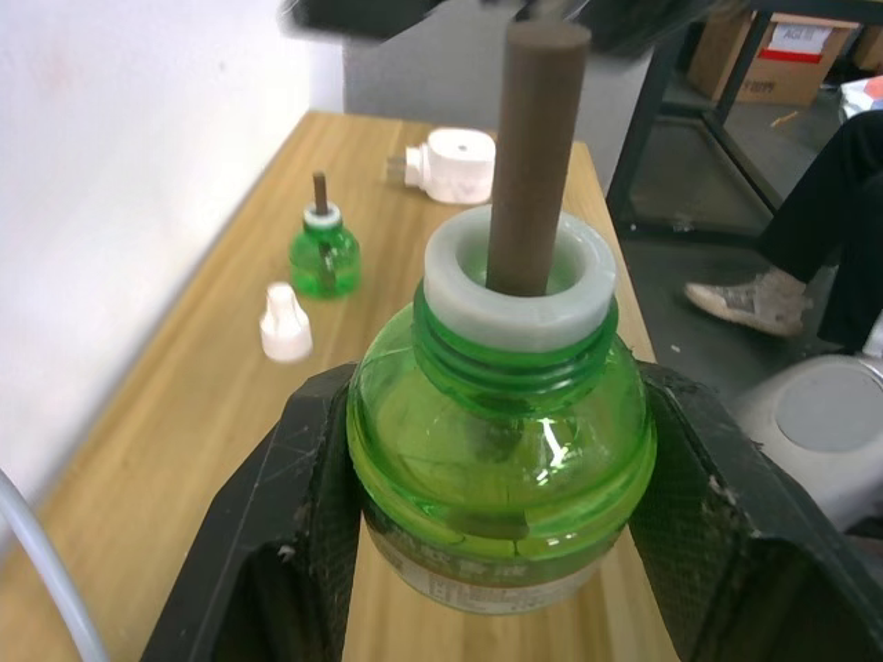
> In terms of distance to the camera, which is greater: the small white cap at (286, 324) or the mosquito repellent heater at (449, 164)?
I'd go with the mosquito repellent heater.
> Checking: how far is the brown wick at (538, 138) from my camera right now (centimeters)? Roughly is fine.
It's 5cm away.
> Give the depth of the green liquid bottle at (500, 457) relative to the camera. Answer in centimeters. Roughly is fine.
Depth: 6cm.
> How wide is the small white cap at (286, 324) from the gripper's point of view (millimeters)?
Just about 25mm.
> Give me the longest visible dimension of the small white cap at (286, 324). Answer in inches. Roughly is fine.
2in end to end.
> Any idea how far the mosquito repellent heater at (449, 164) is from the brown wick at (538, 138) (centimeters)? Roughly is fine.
Roughly 37cm in a straight line.
